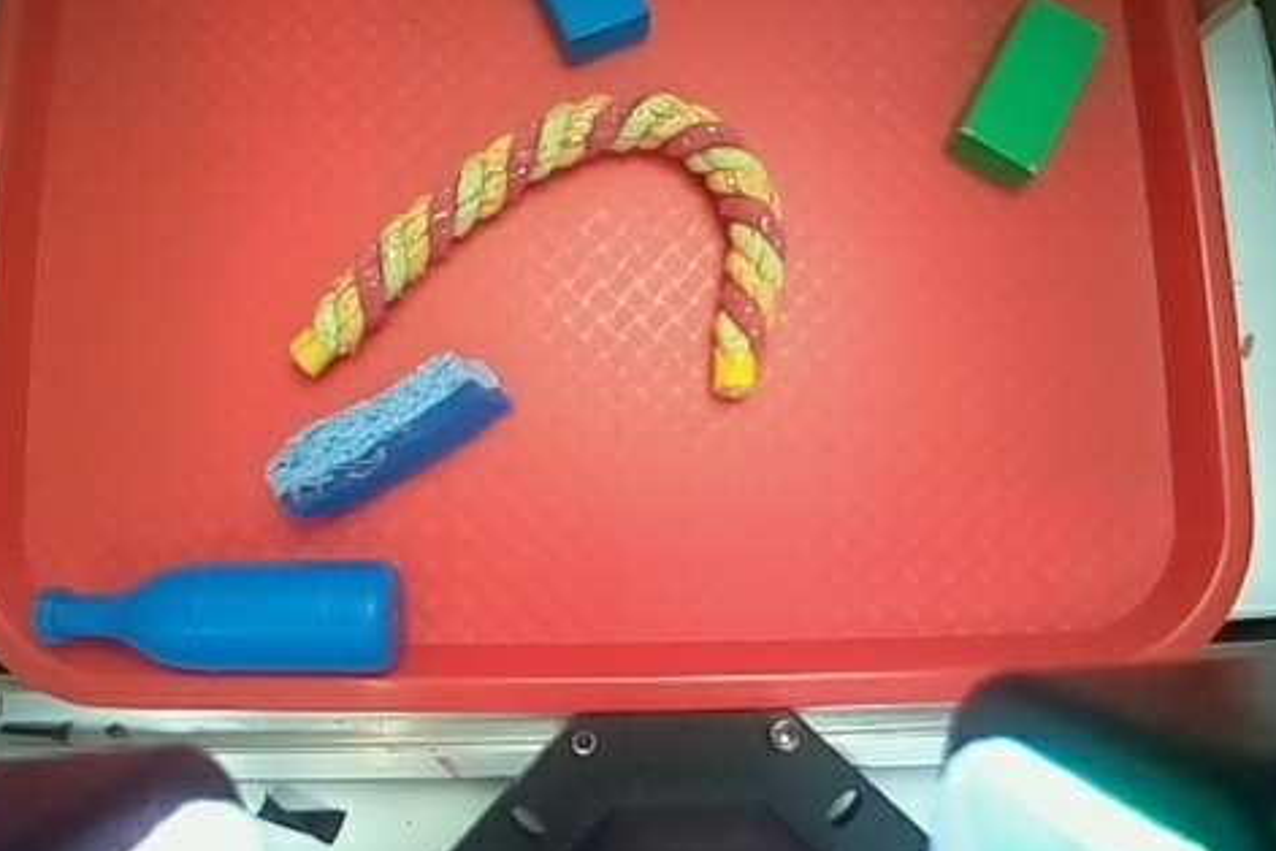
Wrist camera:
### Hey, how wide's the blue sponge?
27 millimeters

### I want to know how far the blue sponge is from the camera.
257 millimeters

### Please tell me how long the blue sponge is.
71 millimeters

